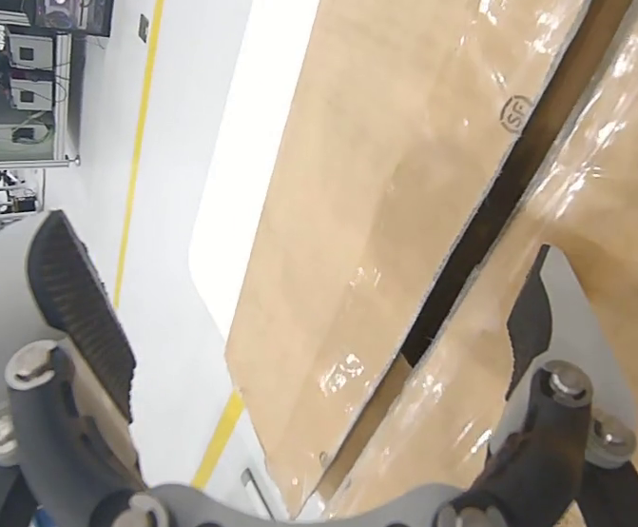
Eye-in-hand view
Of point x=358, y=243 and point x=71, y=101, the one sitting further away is point x=71, y=101.
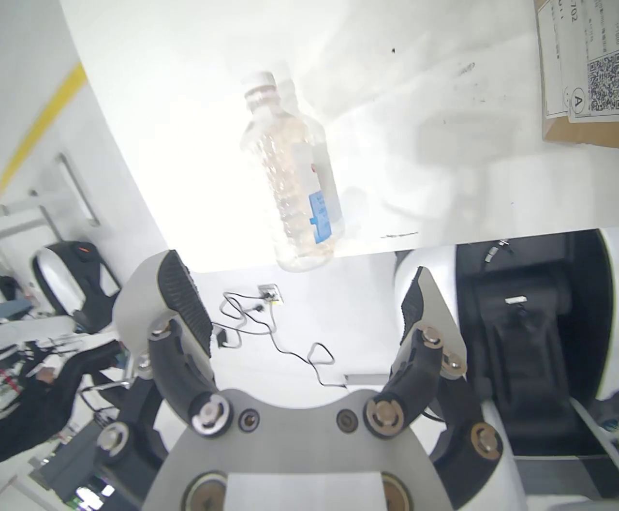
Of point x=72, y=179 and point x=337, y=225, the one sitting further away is point x=72, y=179.
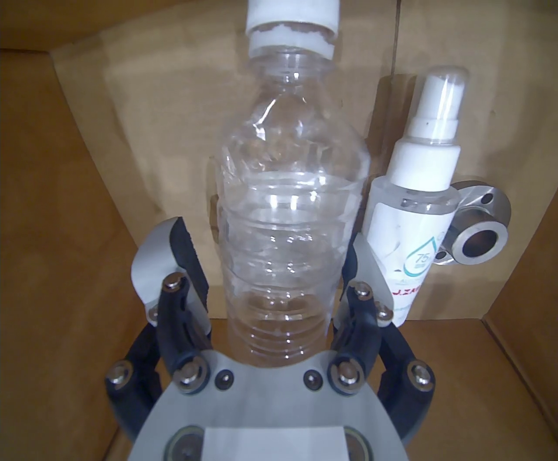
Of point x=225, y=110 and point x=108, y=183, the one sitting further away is point x=108, y=183.
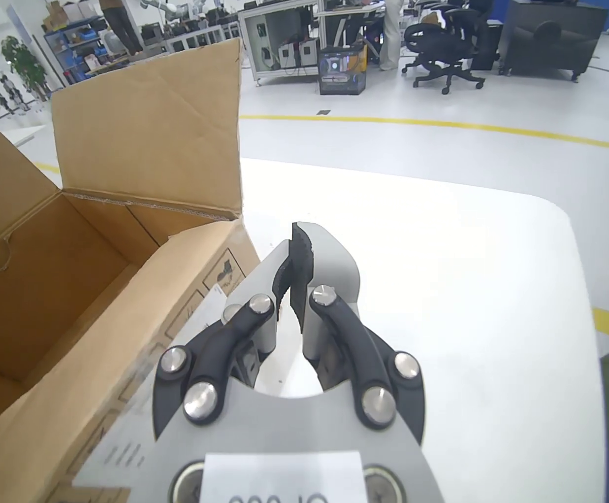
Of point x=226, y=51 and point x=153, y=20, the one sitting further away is point x=153, y=20.
